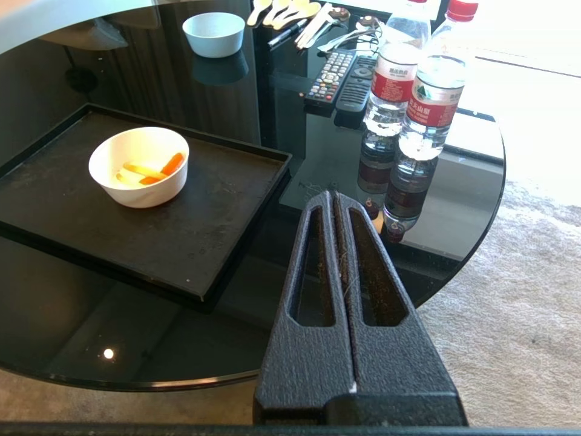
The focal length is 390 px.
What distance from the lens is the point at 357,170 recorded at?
548 millimetres

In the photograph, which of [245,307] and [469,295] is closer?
[245,307]

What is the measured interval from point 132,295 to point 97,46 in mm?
618

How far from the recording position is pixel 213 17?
81.0cm

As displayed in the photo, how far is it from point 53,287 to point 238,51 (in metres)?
0.57

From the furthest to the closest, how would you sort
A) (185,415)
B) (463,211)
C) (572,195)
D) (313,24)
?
(572,195)
(313,24)
(185,415)
(463,211)

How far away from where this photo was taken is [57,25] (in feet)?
3.63

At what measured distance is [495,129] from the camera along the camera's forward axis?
62.4 centimetres

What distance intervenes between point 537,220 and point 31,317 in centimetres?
115.7

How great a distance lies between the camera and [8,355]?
1.223 feet

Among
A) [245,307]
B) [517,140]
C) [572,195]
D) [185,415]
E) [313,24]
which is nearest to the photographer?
[245,307]

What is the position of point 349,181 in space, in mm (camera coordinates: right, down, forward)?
(81, -49, 531)

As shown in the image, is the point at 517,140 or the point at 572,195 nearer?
the point at 572,195

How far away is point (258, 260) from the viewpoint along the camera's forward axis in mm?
442

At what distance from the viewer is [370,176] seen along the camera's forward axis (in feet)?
1.76

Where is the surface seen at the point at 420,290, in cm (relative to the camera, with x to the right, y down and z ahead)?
(14.1, 7.9, 41.7)

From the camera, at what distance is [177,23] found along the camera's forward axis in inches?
34.03

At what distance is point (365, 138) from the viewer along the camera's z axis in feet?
1.94

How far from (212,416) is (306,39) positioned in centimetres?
77.8

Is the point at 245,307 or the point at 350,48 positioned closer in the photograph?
the point at 245,307

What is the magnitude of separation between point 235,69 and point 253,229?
1.305 ft

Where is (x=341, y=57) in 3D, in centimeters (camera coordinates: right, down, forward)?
(9.6, -30.3, 73.7)

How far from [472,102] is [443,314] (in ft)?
1.52
